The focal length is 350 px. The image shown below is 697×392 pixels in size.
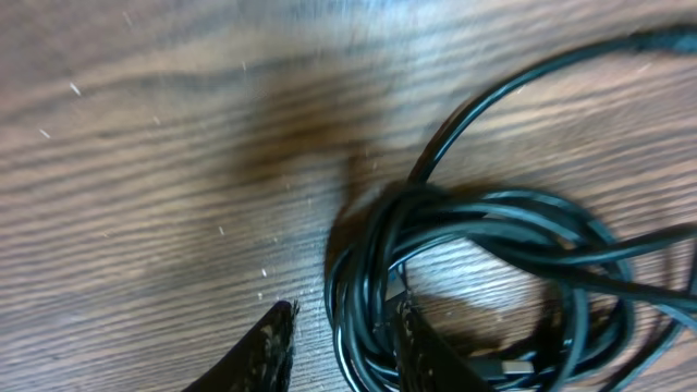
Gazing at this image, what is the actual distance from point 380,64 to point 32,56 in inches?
4.36

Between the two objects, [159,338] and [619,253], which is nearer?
[619,253]

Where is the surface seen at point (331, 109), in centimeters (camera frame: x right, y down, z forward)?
(-0.6, -2.9, 11.9)

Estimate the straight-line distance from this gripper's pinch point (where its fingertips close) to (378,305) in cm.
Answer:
2.8

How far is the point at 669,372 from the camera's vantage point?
6.28 inches

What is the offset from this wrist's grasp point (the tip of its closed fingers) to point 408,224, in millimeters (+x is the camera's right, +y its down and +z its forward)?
(22, -24, 27)

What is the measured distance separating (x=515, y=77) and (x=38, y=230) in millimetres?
178

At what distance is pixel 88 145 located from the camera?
120mm

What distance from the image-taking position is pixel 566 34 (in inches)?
4.45

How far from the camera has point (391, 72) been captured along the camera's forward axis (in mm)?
115

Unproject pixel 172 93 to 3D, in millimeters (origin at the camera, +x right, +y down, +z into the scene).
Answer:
(-58, -34, 116)

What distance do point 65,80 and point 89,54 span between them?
1.2cm

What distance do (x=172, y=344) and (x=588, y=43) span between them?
192mm

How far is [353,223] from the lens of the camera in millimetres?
132

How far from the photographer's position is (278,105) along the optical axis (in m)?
0.118

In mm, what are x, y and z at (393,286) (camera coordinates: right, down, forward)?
(16, 33, 130)

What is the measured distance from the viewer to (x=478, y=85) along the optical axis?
117mm

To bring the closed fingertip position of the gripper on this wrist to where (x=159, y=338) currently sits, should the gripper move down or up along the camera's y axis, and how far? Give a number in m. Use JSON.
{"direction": "down", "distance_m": 0.025}

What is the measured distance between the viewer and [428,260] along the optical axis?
0.451ft

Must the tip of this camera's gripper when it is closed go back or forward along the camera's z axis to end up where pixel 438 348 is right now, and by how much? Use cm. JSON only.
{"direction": "back", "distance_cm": 2.8}

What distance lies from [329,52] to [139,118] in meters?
0.067

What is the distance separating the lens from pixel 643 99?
0.120 meters

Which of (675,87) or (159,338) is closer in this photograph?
(675,87)

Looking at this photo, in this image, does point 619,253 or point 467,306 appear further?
point 467,306

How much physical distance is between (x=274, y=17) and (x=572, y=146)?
0.361 ft
